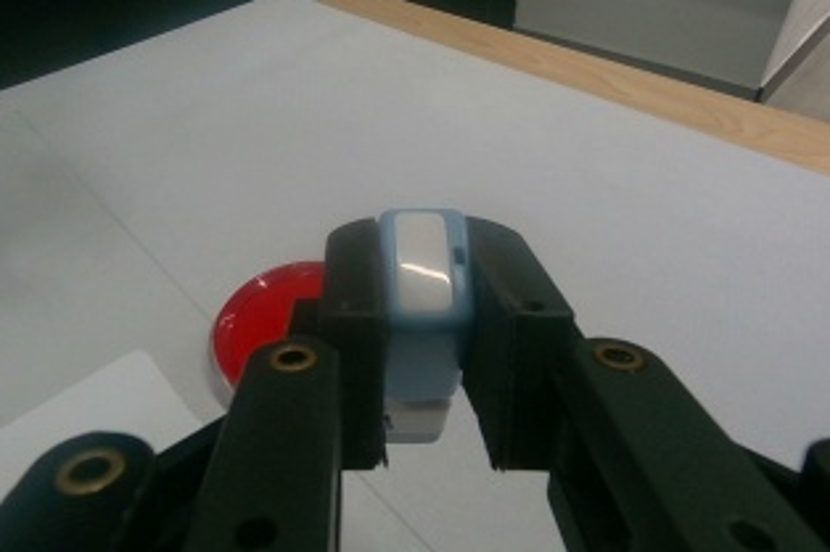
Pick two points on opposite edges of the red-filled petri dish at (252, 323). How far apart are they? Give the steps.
True span ~ 6.3 cm
Opposite edges: (215, 359), (312, 262)
Span in pixels = sqrt((312 - 215)**2 + (359 - 262)**2) = 137 px
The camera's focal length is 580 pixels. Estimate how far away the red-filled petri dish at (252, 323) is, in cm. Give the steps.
Distance from the camera = focal length * true span / span in pixels = 580 * 6.3 / 137 = 26.7 cm
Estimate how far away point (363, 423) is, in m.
0.078
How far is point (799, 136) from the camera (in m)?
0.380
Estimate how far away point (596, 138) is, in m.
0.360
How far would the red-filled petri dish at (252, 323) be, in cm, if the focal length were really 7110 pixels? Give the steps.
Distance from the camera = focal length * true span / span in pixels = 7110 * 6.3 / 137 = 327.0 cm
